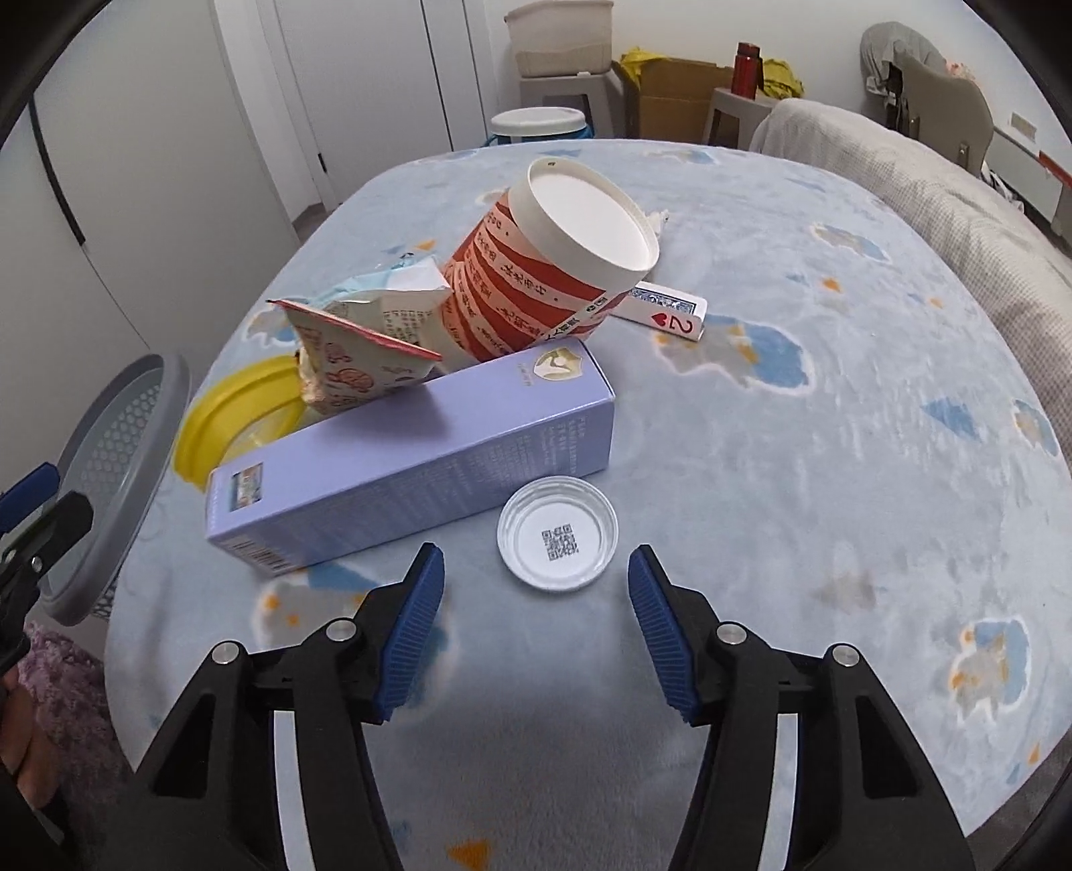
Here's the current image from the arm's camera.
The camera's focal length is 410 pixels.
measured depth of the stool at x=604, y=113 (centimetres) = 100.1
nearer of the lilac box at x=437, y=451 and the white cap at x=556, y=527 = lilac box
measured distance the stool at x=604, y=113 to the white cap at x=556, y=527 (centimetres) = 142.9
the white cap at x=556, y=527 - width (centimetres) = 4.2
